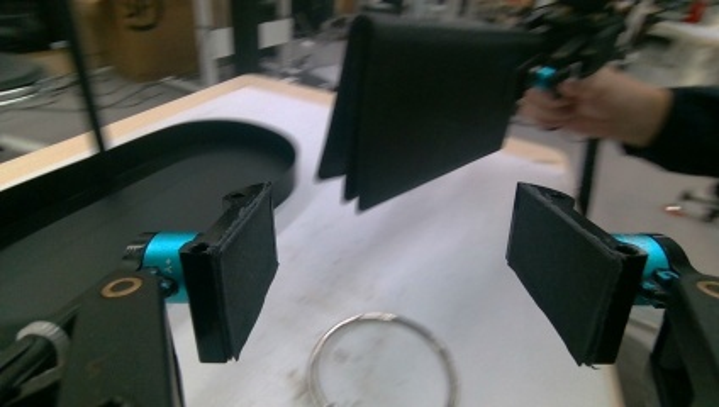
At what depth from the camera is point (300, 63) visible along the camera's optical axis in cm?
280.1

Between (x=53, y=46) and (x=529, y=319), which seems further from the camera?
(x=53, y=46)

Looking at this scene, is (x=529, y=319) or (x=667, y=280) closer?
(x=667, y=280)

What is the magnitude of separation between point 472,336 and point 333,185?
0.20m

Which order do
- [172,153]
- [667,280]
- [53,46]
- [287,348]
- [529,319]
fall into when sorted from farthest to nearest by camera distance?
1. [53,46]
2. [172,153]
3. [529,319]
4. [287,348]
5. [667,280]

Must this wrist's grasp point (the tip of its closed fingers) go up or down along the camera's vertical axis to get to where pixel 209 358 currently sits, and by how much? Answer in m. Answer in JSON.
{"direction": "down", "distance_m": 0.025}

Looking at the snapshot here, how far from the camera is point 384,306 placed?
265 millimetres

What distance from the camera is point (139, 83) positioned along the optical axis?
2.23 meters

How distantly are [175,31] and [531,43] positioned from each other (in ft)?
8.15

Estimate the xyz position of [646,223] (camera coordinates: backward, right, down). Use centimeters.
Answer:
(-158.2, 124.5, 8.5)

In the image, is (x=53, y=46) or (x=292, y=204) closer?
(x=292, y=204)

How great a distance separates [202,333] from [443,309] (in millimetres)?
220

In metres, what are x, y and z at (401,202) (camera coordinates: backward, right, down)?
(-0.377, 0.042, -0.001)

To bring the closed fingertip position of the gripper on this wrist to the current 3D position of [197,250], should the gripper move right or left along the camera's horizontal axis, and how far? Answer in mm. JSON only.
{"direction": "left", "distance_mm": 42}

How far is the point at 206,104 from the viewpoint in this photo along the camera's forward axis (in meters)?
0.53

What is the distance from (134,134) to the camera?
0.44 meters

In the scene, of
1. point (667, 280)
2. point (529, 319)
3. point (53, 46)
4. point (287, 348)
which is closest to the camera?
point (667, 280)

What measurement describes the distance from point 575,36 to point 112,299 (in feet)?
1.18

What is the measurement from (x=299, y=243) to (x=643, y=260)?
26.4 centimetres

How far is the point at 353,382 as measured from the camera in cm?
21.6

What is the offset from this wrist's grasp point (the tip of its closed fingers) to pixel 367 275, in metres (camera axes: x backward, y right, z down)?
(-0.175, -0.004, 0.049)

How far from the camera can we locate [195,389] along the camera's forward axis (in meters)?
0.20

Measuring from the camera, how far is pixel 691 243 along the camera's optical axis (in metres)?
1.49

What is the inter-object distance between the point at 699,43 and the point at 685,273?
2.80 metres

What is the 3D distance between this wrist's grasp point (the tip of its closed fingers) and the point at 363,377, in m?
0.14

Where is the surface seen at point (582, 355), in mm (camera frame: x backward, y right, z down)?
(-77, 47, 32)

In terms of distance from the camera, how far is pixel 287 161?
1.300ft
